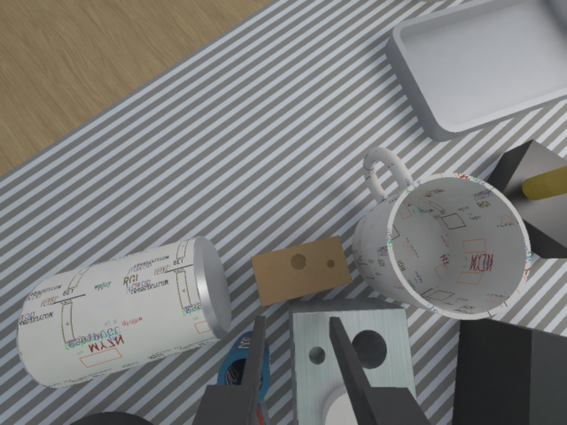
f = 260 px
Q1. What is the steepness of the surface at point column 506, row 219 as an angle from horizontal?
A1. 90°

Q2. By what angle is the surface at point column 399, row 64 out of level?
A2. 90°

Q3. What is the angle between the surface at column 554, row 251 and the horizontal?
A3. 90°

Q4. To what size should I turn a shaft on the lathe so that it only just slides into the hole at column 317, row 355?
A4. 0.011 meters

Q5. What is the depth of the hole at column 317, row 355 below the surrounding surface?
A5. 0.014 meters

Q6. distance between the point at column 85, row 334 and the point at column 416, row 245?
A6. 0.250 meters

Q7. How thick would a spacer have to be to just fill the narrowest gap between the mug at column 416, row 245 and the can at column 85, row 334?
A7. 0.111 meters

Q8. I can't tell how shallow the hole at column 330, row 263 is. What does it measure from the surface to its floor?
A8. 0.004 meters

